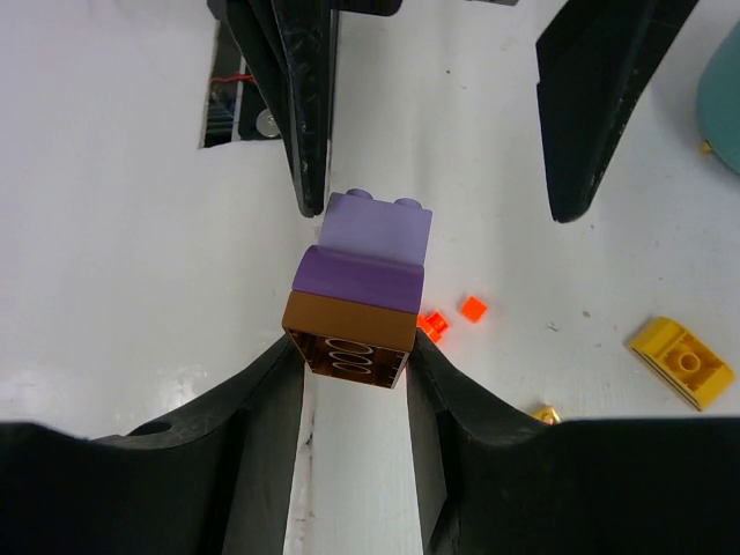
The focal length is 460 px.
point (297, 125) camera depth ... 123 mm.
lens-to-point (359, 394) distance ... 357 mm.
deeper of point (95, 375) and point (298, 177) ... Point (95, 375).
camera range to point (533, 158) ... 379 mm.
